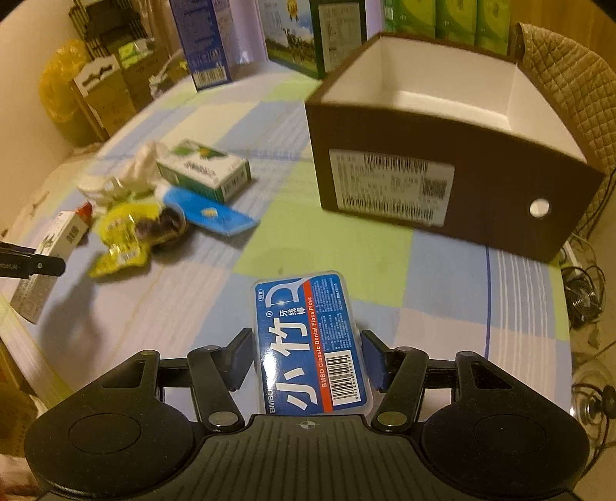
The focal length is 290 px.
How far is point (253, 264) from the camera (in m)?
0.255
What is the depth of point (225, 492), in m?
0.036
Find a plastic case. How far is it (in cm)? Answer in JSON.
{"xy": [308, 360], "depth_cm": 12.3}
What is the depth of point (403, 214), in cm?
24.7
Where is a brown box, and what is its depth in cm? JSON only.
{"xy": [437, 136], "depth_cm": 17.2}
